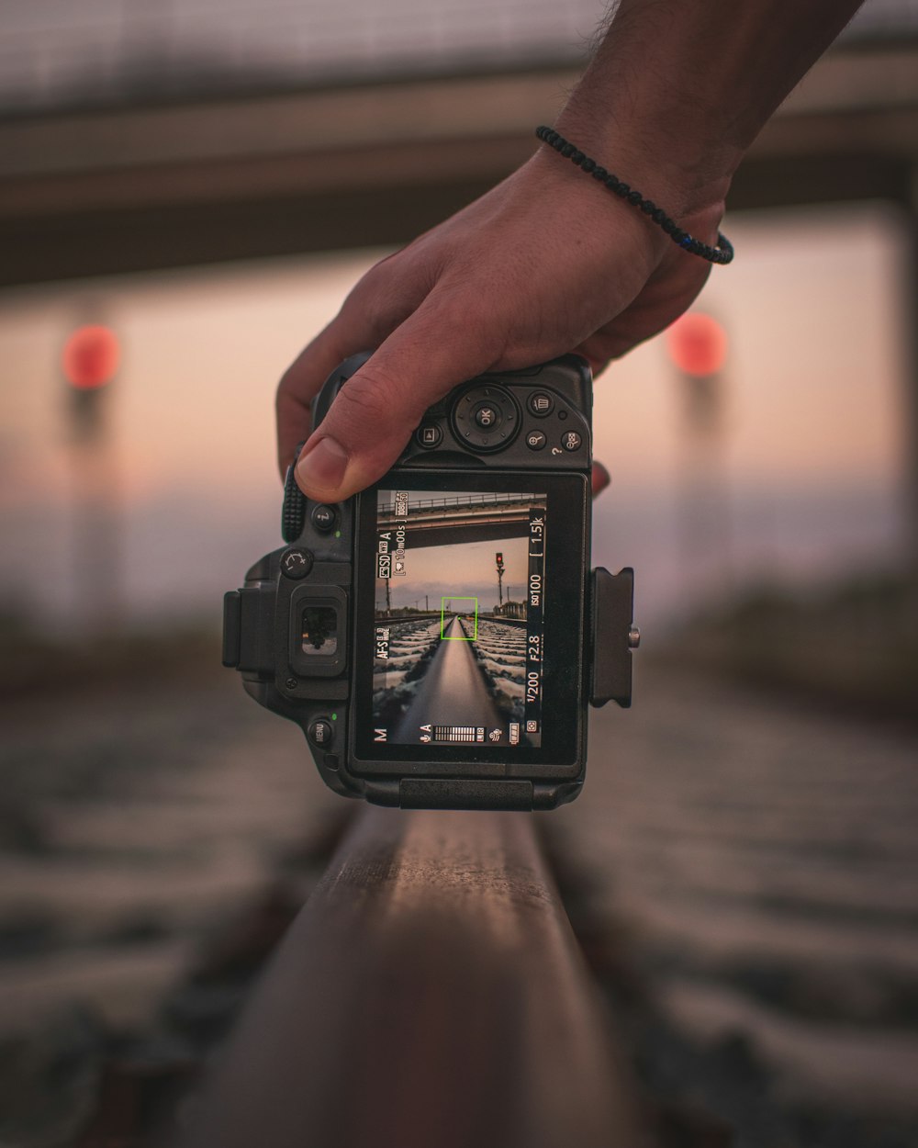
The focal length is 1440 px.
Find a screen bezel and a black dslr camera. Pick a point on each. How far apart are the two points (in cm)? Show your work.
Screen bezel: at (554, 628), depth ≈ 39.6 cm
Black dslr camera: at (448, 606), depth ≈ 38.5 cm
Gap across the image ≈ 3.0 cm
Depth gap = 39.6 − 38.5 = 1.1 cm
Straight-line distance = √(gap across the image² + depth gap²) = √(3.0² + 1.1²) = 3.2 cm
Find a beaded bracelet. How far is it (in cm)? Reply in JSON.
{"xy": [637, 201], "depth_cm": 39.9}
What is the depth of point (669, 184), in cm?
40.8
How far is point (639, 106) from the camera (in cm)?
40.0
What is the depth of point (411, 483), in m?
0.404
